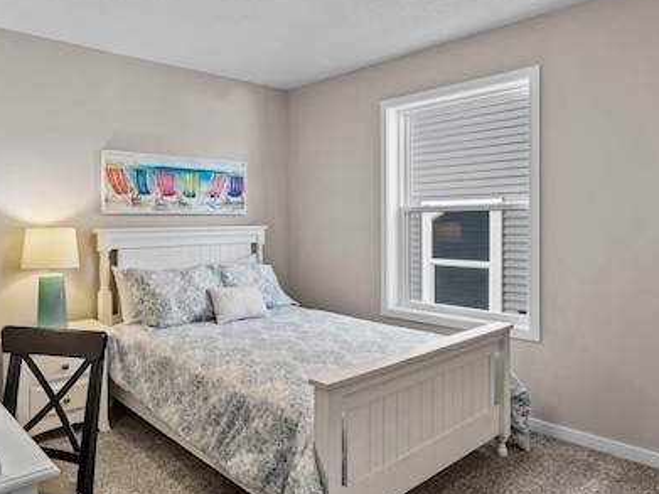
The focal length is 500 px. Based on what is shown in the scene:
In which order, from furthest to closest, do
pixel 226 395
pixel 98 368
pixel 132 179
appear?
pixel 132 179 → pixel 226 395 → pixel 98 368

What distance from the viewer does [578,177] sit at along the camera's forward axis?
309 cm

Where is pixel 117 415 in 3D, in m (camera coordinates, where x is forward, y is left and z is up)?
(3.18, 1.40, -1.11)

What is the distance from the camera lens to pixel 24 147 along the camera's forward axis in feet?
9.63

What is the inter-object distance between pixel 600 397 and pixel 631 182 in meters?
1.17

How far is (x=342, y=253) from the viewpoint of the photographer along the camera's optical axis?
4234mm

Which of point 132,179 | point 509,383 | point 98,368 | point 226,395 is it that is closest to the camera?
point 98,368

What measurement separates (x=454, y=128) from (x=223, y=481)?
271 cm

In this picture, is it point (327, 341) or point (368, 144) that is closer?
point (327, 341)

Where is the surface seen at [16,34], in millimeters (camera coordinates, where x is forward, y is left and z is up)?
(2860, 1975, 1342)

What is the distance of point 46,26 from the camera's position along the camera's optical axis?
2.81 meters

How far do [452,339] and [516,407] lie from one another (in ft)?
2.44

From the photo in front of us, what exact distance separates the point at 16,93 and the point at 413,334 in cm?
288

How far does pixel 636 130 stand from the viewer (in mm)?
2897

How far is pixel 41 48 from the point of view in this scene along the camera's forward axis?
9.76 feet

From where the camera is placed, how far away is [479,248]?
364 cm

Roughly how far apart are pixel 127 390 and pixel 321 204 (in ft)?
7.27

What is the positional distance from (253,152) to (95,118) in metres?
1.42

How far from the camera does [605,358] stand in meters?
3.06

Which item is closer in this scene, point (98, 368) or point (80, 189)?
point (98, 368)

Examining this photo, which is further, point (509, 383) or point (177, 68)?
point (177, 68)

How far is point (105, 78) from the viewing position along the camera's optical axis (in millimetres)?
3316

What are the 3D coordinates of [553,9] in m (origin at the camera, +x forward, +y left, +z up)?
(3.09, -1.26, 1.37)
